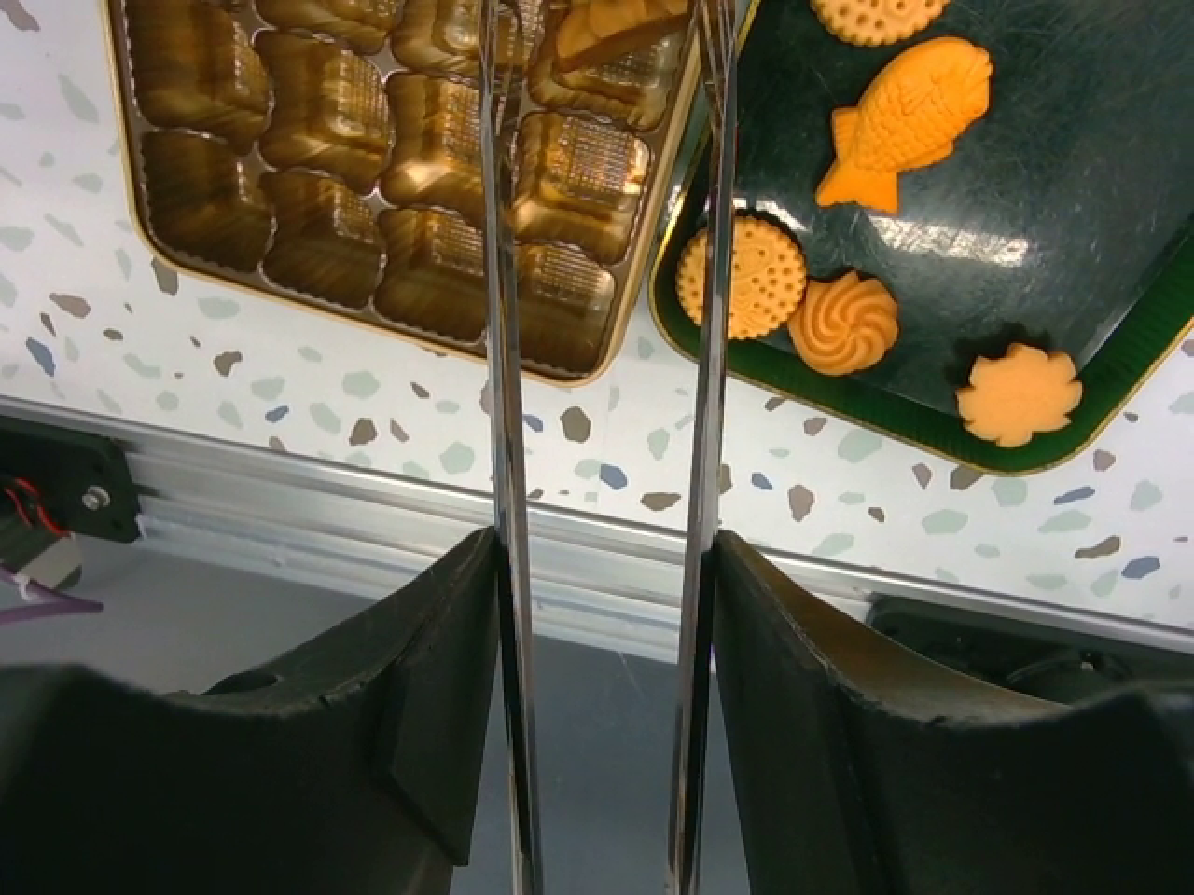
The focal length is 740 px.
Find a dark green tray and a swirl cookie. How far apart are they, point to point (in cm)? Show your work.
Dark green tray: at (1041, 237), depth ≈ 26.3 cm
Swirl cookie: at (844, 327), depth ≈ 27.8 cm
Offset across the image ≈ 7.4 cm
Depth offset = 27.8 - 26.3 = 1.5 cm
Straight-line distance = √(offset across the image² + depth offset²) = √(7.4² + 1.5²) = 7.6 cm
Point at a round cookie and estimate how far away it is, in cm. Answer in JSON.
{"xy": [888, 28], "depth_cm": 22.6}
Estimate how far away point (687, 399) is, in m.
0.327
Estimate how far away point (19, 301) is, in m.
0.360
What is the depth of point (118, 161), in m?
0.310
